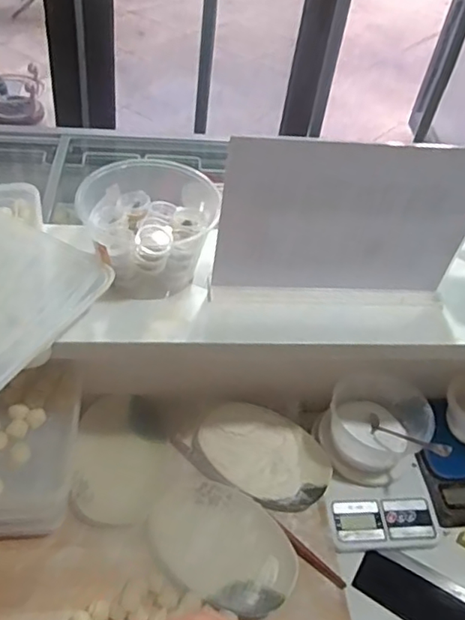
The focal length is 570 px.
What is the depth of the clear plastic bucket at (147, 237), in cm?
70.3
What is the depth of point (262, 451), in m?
0.835
